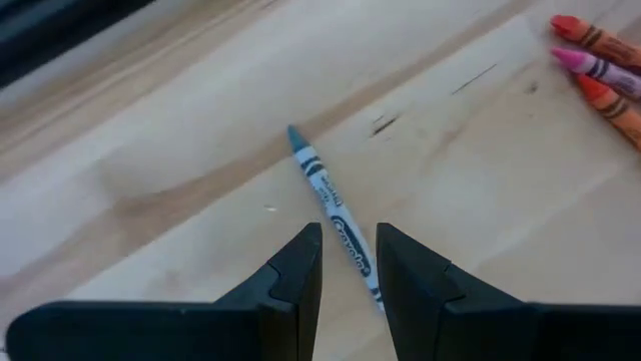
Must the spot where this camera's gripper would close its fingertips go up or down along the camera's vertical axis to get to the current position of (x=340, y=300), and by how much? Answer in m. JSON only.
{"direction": "down", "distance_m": 0.032}

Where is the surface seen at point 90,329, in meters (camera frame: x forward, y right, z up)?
(0.034, -0.024, -0.015)

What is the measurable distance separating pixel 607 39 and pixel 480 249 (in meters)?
0.114

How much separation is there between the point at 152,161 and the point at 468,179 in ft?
0.469

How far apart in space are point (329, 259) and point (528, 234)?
0.300ft

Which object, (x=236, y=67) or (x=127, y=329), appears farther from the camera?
(x=236, y=67)

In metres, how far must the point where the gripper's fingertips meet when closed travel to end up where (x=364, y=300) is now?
0.047

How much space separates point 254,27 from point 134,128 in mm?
72

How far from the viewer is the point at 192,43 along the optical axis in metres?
0.149

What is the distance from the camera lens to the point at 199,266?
0.142 metres

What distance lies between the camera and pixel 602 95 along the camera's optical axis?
147mm

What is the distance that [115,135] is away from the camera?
0.145 m

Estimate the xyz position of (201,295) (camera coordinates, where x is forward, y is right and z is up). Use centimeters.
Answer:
(14.1, -5.3, -4.9)

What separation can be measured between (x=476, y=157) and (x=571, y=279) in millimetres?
69

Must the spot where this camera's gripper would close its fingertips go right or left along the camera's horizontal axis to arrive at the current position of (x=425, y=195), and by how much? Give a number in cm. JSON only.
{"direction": "right", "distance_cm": 3.6}

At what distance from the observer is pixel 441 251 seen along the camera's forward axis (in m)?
0.145

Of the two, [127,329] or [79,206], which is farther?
[79,206]

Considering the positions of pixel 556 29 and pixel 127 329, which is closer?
pixel 127 329

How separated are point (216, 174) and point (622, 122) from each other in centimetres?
18.6

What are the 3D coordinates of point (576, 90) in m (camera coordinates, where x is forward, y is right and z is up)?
(0.152, 0.120, 0.044)

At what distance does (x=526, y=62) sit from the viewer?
153 mm

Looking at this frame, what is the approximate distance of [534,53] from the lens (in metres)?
0.153

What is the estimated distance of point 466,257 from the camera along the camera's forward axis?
0.476ft

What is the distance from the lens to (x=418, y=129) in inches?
5.86

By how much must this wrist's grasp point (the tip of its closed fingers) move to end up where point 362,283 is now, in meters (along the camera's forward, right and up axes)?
(0.034, 0.007, -0.025)
